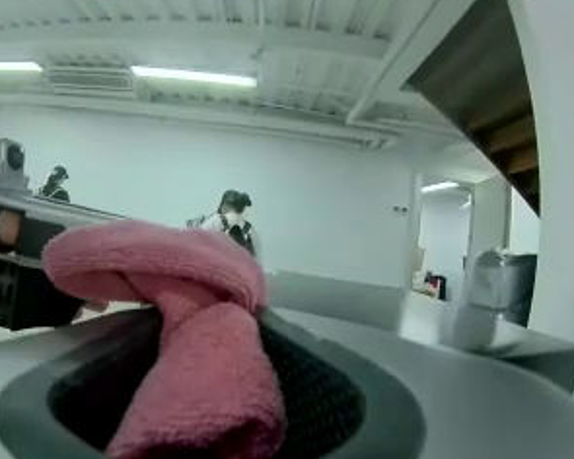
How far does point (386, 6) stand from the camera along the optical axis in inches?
70.65

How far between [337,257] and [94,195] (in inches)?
127.85

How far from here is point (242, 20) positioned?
6.721ft

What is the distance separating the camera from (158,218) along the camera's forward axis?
3450 millimetres

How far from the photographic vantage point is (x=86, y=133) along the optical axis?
10.645 feet

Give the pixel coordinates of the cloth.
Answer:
(181, 356)

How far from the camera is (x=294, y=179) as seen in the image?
3706 millimetres

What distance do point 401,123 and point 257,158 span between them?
173.8cm

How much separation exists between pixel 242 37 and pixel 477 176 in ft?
12.021

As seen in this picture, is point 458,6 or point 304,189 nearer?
point 458,6

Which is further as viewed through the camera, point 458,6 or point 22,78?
point 22,78

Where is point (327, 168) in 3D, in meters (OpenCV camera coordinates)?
(0.534, -0.762, 3.768)

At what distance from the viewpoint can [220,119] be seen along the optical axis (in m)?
3.340

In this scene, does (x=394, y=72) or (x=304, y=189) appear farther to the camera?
(x=304, y=189)

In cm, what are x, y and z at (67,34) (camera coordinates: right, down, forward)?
(-201.4, -181.8, 185.6)

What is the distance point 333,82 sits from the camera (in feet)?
9.528

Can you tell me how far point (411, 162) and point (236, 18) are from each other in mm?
2934

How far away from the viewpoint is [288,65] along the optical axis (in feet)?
8.691
